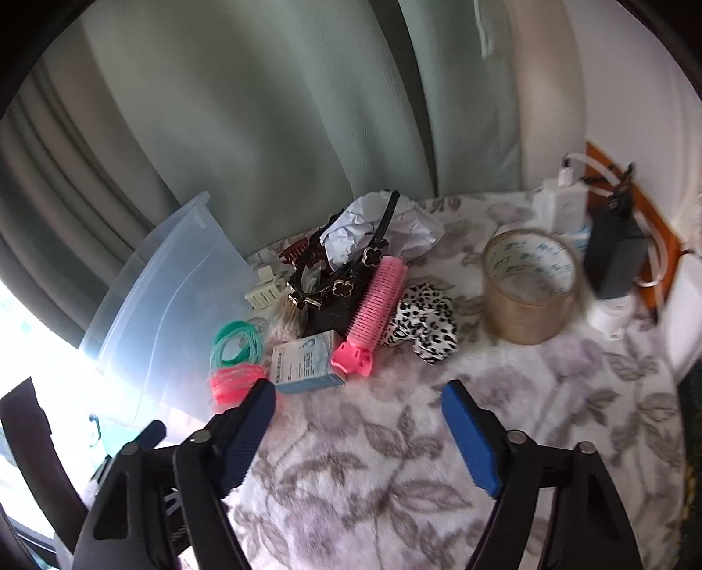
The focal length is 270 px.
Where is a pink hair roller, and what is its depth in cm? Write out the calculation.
Pixel: (373, 307)
Edges: (347, 374), (393, 257)
Apparent span = √((393 - 347)² + (374 - 257)²) = 126 px
True span ≈ 10.4 cm
Depth = focal length · true span / apparent span = 270 · 10.4 / 126 = 22.3 cm
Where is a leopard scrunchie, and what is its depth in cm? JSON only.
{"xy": [424, 326], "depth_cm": 20.1}
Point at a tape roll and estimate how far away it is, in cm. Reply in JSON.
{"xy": [528, 284], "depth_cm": 20.2}
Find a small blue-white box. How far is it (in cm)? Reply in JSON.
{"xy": [307, 361], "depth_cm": 22.6}
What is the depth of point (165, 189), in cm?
29.1
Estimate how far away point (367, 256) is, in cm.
22.4
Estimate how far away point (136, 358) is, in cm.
18.1
